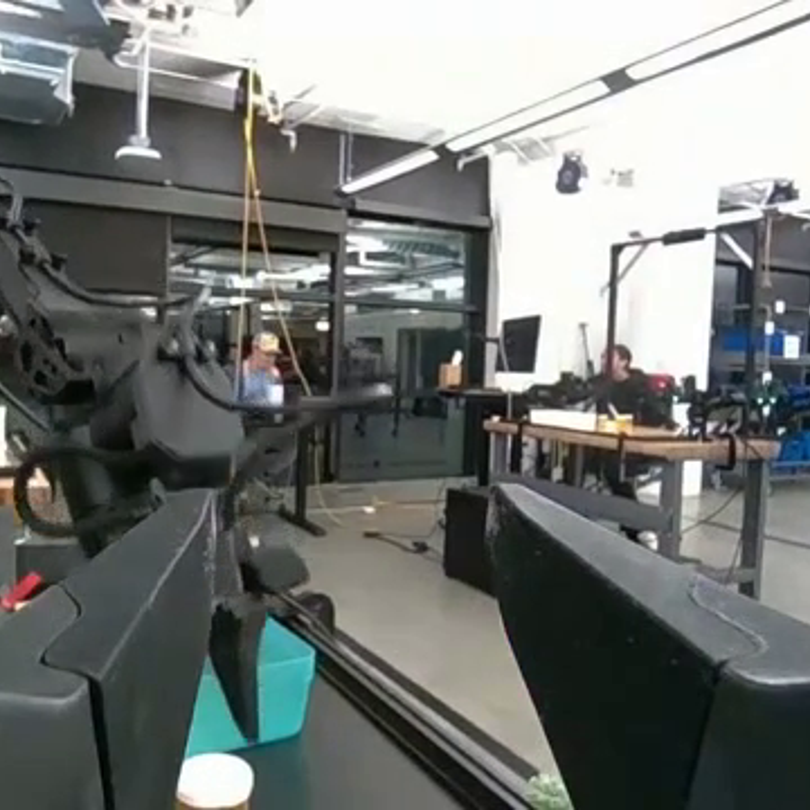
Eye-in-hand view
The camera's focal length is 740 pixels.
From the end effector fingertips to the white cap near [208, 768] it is 37.0 centimetres.
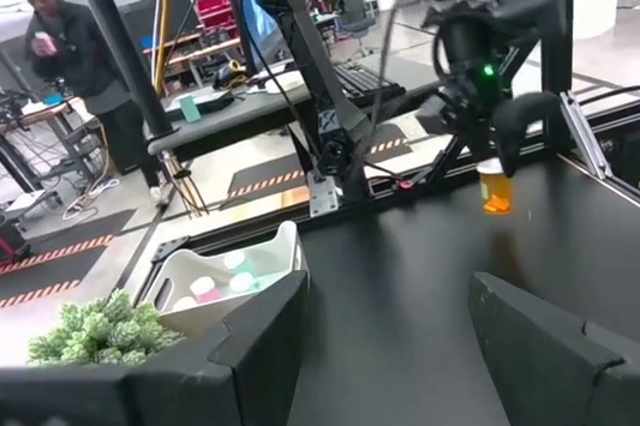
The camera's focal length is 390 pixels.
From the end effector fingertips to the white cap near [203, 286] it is 44.6 centimetres.
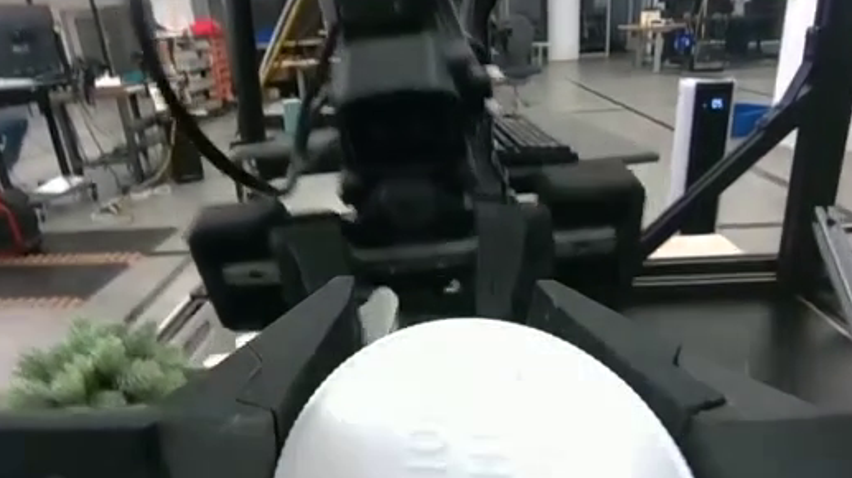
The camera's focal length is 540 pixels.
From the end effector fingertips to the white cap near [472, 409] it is 4.9 centimetres.
